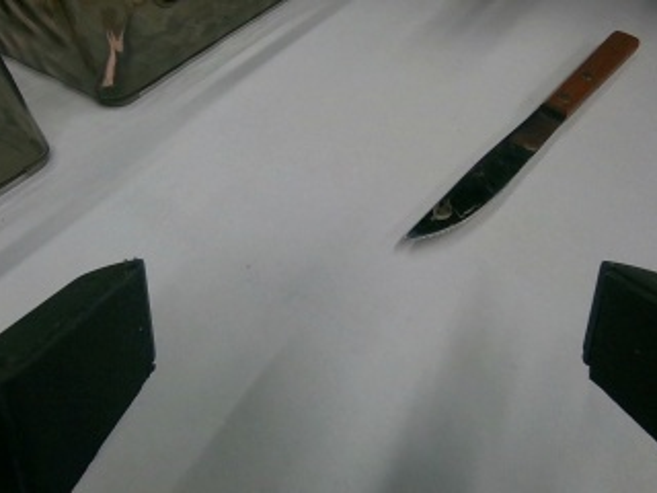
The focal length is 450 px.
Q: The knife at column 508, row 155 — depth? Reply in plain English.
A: Roughly 0.190 metres.
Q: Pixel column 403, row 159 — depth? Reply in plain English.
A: Roughly 0.190 metres.
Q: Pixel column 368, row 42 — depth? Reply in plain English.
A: Roughly 0.245 metres.
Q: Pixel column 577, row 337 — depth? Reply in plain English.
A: Roughly 0.145 metres.
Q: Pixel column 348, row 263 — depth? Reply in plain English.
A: Roughly 0.156 metres.
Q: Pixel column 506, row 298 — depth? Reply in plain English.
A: Roughly 0.152 metres.
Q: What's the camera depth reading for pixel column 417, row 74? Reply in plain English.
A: Depth: 0.228 metres.
